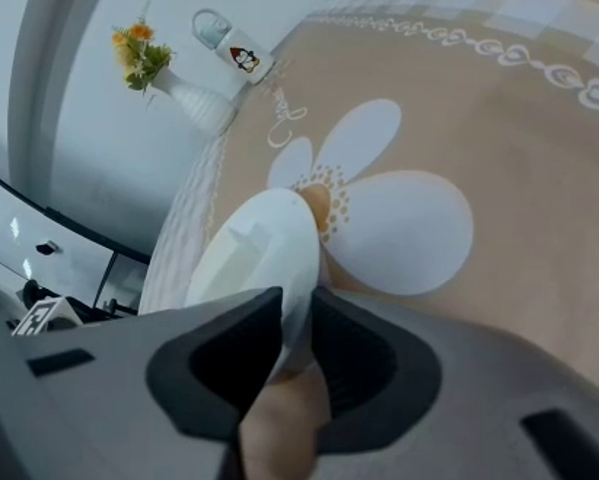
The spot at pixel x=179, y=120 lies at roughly 66.6 centimetres from the camera.
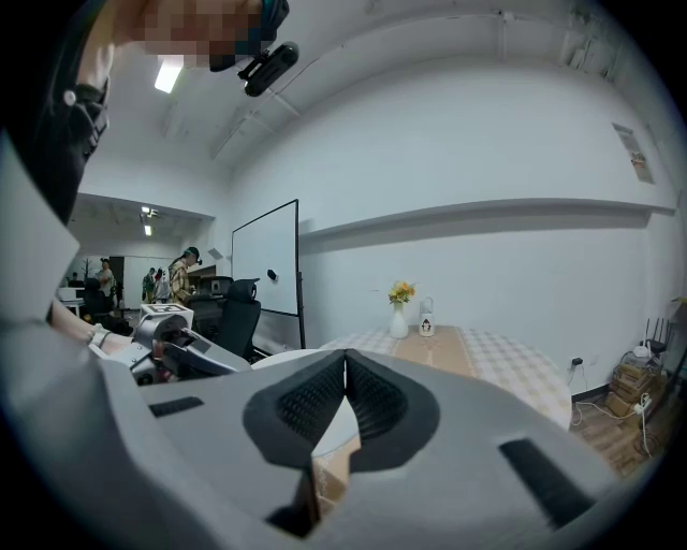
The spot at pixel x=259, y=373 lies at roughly 6.7 centimetres from the camera.
